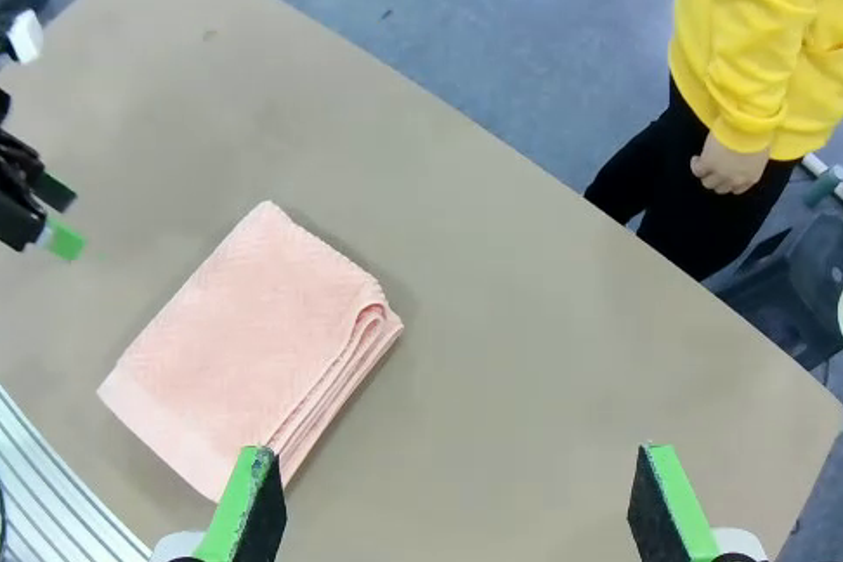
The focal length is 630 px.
[request] How wide is the towel from the gripper's point of view? Give it in centimeters. Tell me briefly.
[reply] About 25.8 cm across.
[request] What depth would a depth sensor at the camera report for the towel? Give it in centimeters. Tell me briefly.
[reply] About 57.7 cm.
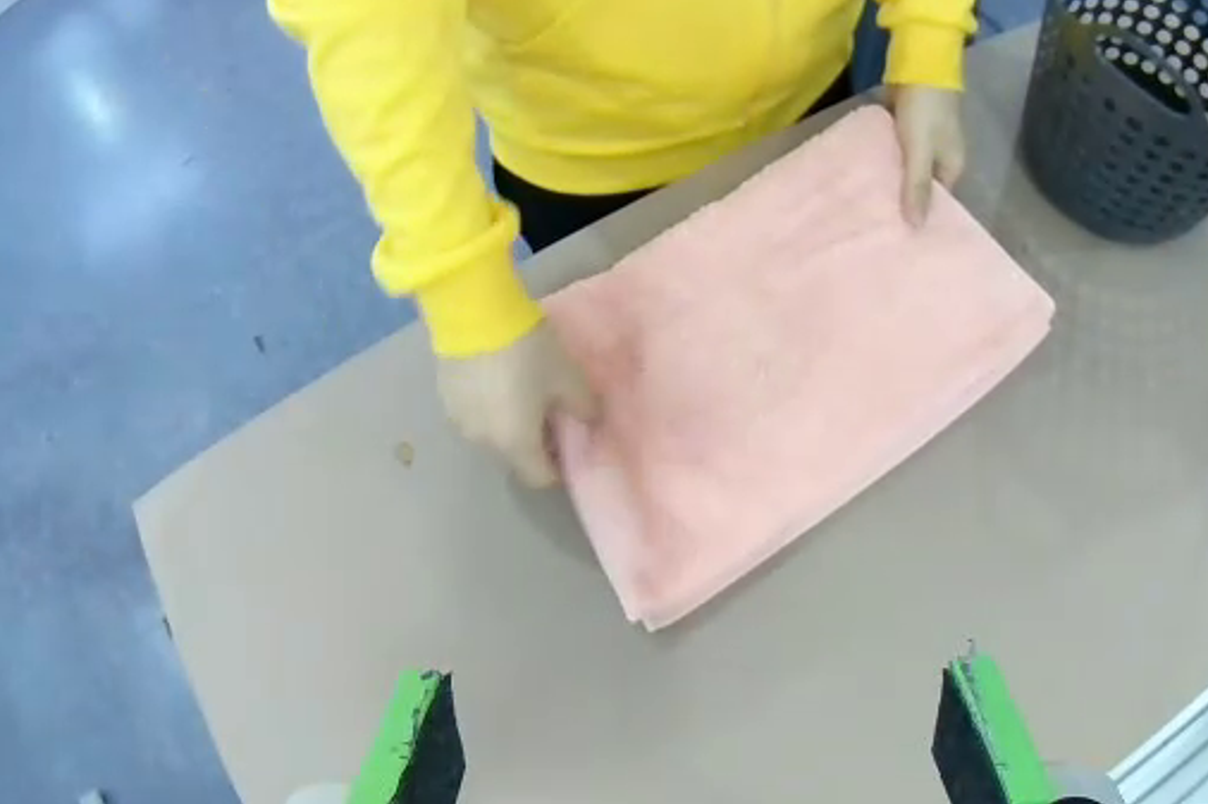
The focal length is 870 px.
[request] What depth would a depth sensor at the camera report for the basket? Give it in centimeters. Tell me briefly.
[reply] About 65.6 cm.
